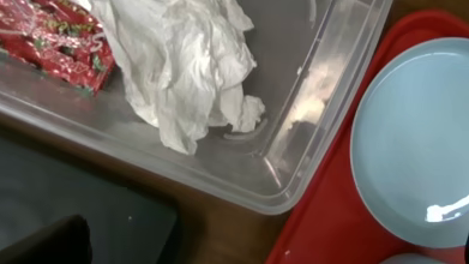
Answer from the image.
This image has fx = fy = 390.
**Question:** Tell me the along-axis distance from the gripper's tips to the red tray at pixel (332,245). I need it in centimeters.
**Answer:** 18.4 cm.

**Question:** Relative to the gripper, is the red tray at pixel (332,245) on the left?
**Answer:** No.

